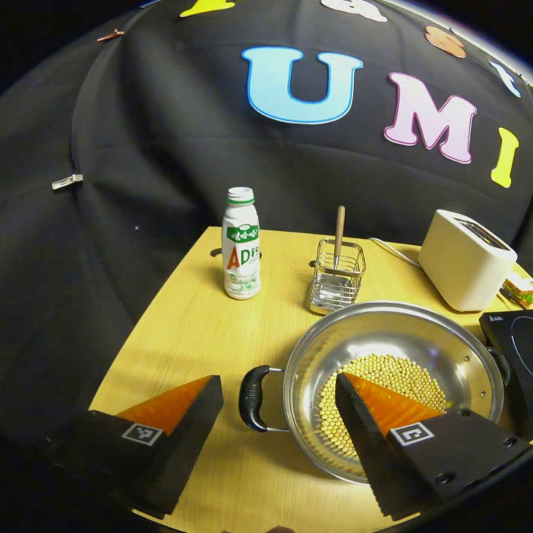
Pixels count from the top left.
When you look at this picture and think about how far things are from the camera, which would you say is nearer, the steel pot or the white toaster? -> The steel pot
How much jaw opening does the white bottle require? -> ~5.4 cm
